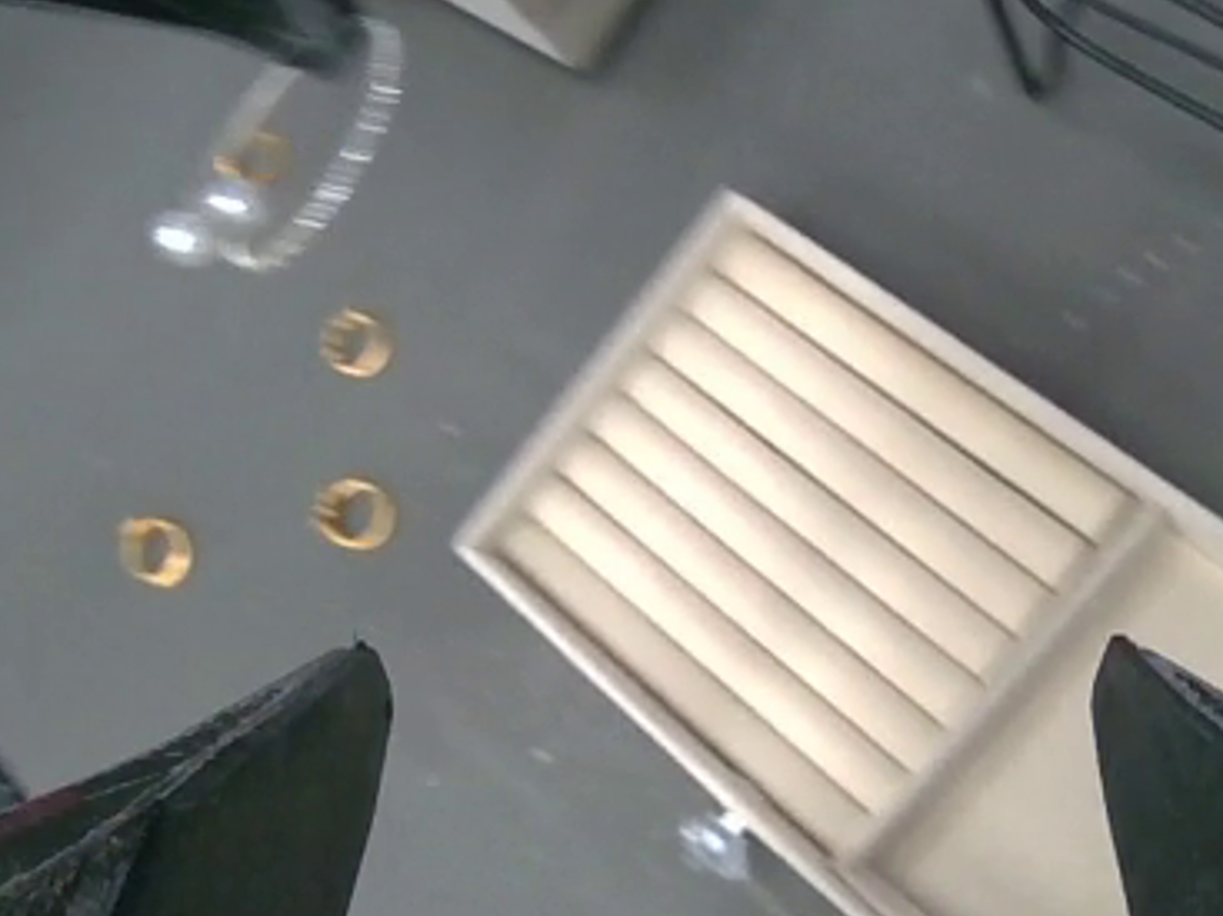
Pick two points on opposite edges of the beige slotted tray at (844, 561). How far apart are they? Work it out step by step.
Physical size: about 13.3 cm
Edges: (767, 845), (1090, 434)
Size in the image = sqrt((1090 - 767)^2 + (845 - 434)^2) = 523 px
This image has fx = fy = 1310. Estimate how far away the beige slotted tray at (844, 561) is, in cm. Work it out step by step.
Distance = focal length * physical size / size in the image = 1310 * 13.3 / 523 = 33.3 cm
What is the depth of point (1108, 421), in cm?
35.9
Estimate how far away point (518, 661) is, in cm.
39.9
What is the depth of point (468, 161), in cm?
44.7
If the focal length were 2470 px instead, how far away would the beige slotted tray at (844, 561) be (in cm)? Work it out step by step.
Distance = focal length * physical size / size in the image = 2470 * 13.3 / 523 = 62.8 cm
